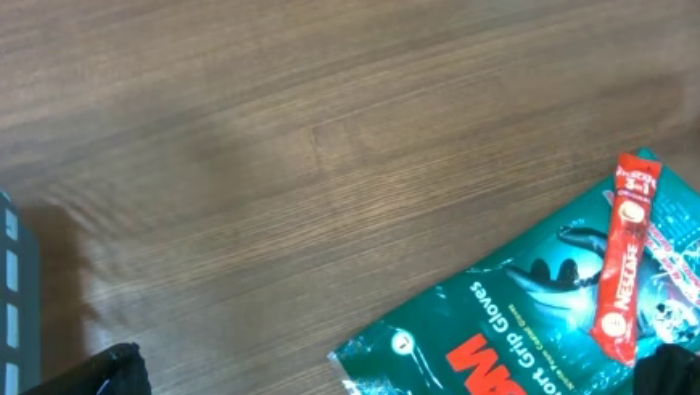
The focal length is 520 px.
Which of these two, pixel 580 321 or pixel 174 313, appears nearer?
pixel 580 321

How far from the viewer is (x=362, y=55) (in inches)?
18.50

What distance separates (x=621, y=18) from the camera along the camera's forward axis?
1.527ft

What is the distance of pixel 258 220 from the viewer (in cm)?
40.8

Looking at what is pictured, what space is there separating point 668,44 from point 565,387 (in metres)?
0.330

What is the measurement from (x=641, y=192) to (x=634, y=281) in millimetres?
66

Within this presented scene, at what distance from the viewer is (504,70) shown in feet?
1.477

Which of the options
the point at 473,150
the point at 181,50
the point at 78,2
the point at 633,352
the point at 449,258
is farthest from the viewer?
the point at 78,2

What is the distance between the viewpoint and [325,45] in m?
0.478

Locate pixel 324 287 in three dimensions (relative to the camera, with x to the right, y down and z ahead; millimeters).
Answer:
(-17, 64, 380)

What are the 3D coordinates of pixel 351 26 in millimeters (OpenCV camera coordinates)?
(2, -159, 485)

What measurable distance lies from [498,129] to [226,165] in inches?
8.82

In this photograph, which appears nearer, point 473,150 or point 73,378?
point 73,378

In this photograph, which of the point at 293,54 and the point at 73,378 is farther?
the point at 293,54

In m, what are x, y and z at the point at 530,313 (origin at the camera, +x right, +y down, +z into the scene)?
(0.122, 0.078, 0.343)

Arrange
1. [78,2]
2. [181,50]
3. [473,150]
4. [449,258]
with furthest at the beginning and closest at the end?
1. [78,2]
2. [181,50]
3. [473,150]
4. [449,258]

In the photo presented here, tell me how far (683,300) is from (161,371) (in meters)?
0.358

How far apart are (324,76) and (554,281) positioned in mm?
257

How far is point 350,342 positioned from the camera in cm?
35.1

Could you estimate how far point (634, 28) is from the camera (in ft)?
1.508

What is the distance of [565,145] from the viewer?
0.412 metres

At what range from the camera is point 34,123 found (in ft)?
1.530

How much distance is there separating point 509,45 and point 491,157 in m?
0.120
